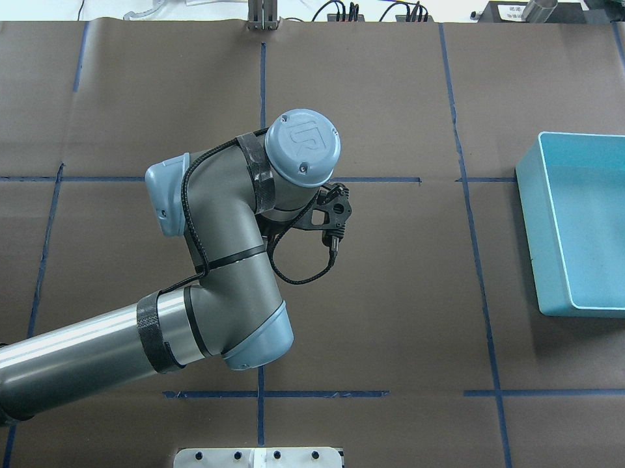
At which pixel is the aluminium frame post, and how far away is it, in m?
(262, 15), 0.992 m
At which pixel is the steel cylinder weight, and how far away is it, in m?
(536, 11), 1.076 m
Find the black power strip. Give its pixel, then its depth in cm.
(331, 12), 118.3 cm
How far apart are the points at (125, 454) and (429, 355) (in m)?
0.527
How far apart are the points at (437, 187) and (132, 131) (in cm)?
62.4
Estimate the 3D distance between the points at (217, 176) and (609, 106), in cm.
96.4
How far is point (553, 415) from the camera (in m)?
0.752
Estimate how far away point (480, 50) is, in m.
1.019
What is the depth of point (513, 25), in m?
1.040
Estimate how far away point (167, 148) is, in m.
0.922
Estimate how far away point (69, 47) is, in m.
1.011
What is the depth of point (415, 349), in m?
0.788
